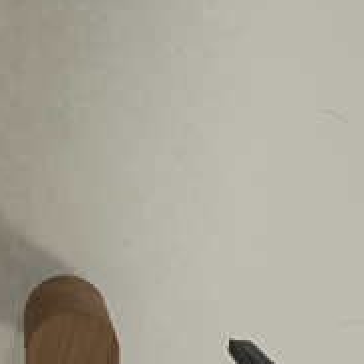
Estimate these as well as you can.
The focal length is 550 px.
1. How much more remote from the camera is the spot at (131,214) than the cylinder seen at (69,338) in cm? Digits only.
4.1
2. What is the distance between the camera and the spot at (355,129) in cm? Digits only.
31.6
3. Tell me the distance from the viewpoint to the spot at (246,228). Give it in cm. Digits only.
31.1
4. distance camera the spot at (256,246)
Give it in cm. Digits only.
31.5
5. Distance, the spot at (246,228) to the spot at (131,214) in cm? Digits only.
6.2
